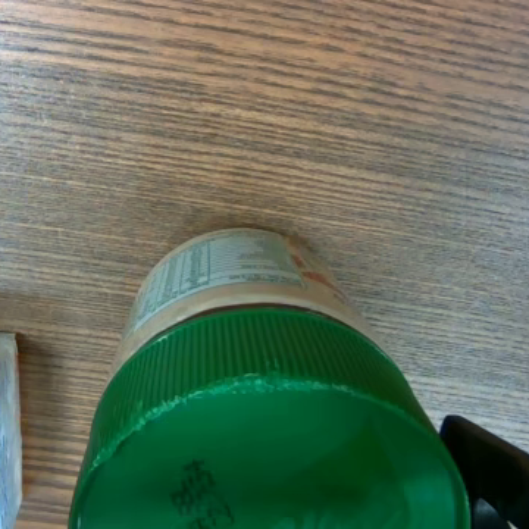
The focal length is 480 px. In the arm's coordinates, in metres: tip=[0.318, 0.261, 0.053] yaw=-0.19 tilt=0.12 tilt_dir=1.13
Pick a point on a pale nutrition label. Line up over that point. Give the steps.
Pale nutrition label: pixel (243, 256)
Spot straight below the gripper: (209, 438)
Error right in the picture ≈ 0.008 m
Error up in the picture ≈ 0.028 m
Picture right, in the arm's axes = (cos(yaw), sin(yaw)) = (cos(-0.19), sin(-0.19)) = (0.982, -0.189)
Picture up, in the arm's axes = (-sin(yaw), cos(yaw)) = (0.189, 0.982)
Move = error right × picture right + error up × picture up = 0.008 × (0.982, -0.189) + 0.028 × (0.189, 0.982) = (0.013, 0.026) m
Target = tip + move = (0.318, 0.261) + (0.013, 0.026) = (0.331, 0.287) m
Length of the move = √(0.013² + 0.026²) = 0.029 m
Lined up to begin with (within 0.02 m)? 0.029 ≥ 0.02, so no
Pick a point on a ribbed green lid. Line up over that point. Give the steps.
Ribbed green lid: pixel (263, 431)
Spot straight below the gripper: (209, 438)
Error right in the picture ≈ 0.007 m
Error up in the picture ≈ 0.017 m
Picture right, in the arm's axes = (cos(yaw), sin(yaw)) = (cos(-0.19), sin(-0.19)) = (0.982, -0.189)
Picture up, in the arm's axes = (-sin(yaw), cos(yaw)) = (0.189, 0.982)
Move = error right × picture right + error up × picture up = 0.007 × (0.982, -0.189) + 0.017 × (0.189, 0.982) = (0.010, 0.015) m
Target = tip + move = (0.318, 0.261) + (0.010, 0.015) = (0.328, 0.276) m
Length of the move = √(0.010² + 0.015²) = 0.018 m
Lined up to begin with (within 0.02 m)? 0.018 < 0.02, so yes
